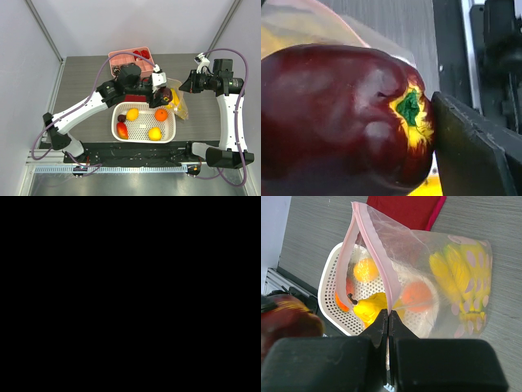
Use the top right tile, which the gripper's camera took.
- Estimate the camera's range to the point at (287,137). (Unit: mm) A rough figure will do. Answer in a sentence.
- Relative to the camera, the point at (287,137) sits at a depth of 120 millimetres.
- Work out which of the plum at (329,151) and the point at (492,45) is closer to the camera. Answer in a sentence.
- From the camera's viewpoint, the closer of the plum at (329,151) and the point at (492,45) is the plum at (329,151).
- What distance is the point at (264,137) from the camera at? (Unit: mm) A rough figure will do. Answer in a sentence.
- Seen from the camera, the point at (264,137) lies at a depth of 123 millimetres.
